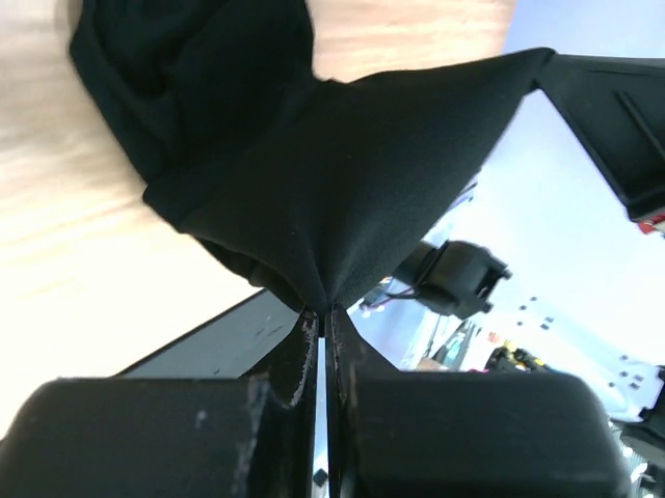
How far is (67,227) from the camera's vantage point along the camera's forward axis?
0.221 metres

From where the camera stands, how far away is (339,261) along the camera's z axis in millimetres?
146

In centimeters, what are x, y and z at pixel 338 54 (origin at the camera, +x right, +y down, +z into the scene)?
(0.4, -15.9, 32.7)

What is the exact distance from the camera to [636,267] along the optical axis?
63.3 cm

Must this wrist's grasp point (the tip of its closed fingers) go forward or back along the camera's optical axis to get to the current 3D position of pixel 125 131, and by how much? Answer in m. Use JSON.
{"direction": "forward", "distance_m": 0.067}

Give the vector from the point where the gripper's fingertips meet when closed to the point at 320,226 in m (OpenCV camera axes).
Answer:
(-0.001, -0.027, 0.002)

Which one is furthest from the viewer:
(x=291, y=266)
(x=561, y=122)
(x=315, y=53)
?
(x=561, y=122)

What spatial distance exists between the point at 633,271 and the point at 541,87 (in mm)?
585

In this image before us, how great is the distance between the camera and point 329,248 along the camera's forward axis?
0.147 m

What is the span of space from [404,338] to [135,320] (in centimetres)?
64.3

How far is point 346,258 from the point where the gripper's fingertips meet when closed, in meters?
0.017

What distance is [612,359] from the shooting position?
0.433 meters

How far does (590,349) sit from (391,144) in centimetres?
39.8

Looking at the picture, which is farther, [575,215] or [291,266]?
[575,215]

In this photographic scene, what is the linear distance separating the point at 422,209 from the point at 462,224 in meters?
0.673

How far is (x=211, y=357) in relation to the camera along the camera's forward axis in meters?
0.366

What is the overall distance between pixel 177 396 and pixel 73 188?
0.740 feet

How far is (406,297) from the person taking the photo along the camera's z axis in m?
0.531

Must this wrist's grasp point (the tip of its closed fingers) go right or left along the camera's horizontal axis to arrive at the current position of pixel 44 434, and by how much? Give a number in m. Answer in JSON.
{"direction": "left", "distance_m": 0.018}

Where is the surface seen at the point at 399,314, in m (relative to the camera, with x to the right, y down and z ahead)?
(0.120, 0.115, 0.740)

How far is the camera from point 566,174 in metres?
0.653

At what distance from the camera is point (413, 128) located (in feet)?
0.565

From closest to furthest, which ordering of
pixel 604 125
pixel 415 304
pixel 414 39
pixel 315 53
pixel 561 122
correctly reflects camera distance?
pixel 604 125, pixel 315 53, pixel 414 39, pixel 561 122, pixel 415 304

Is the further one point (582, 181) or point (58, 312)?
point (582, 181)

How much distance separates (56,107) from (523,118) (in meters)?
0.659

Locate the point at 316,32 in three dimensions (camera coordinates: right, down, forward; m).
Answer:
(-0.013, -0.161, 0.298)

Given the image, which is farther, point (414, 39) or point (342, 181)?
point (414, 39)
